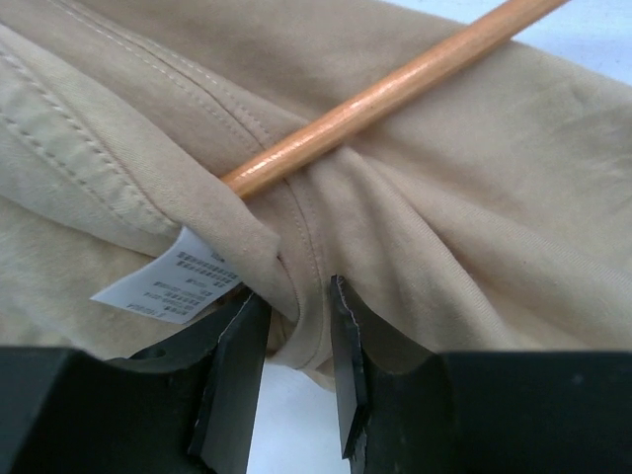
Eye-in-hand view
The segment joining the white label at (169, 282) and the t-shirt at (296, 306) has a length of five centimetres.
Point (564, 120) and point (159, 86) sit about fourteen centimetres from each other.
Between point (279, 154) and point (27, 410), the distance is ten centimetres.
